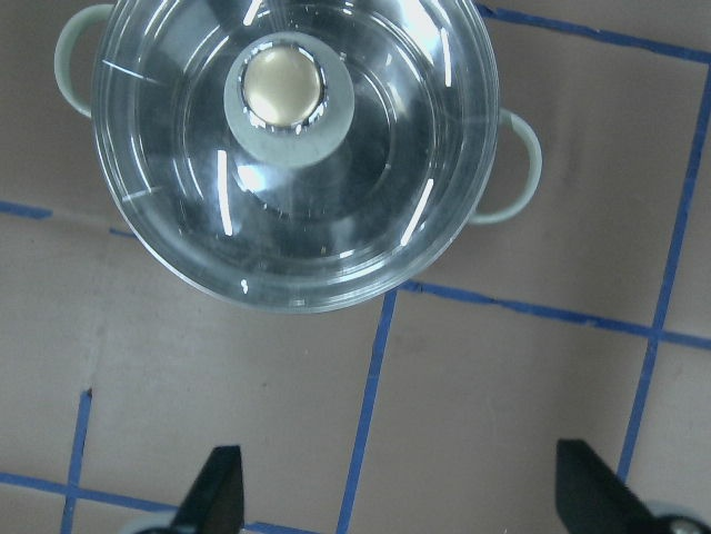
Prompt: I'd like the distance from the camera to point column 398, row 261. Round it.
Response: 0.32 m

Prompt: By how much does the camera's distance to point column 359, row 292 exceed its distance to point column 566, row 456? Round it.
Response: 0.18 m

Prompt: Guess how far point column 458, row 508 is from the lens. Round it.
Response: 0.46 m

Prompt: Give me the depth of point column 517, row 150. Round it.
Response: 0.44 m

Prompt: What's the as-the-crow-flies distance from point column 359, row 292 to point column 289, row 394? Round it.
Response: 0.18 m

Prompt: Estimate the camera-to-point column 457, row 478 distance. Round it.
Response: 0.46 m

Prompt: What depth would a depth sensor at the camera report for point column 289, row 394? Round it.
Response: 0.46 m

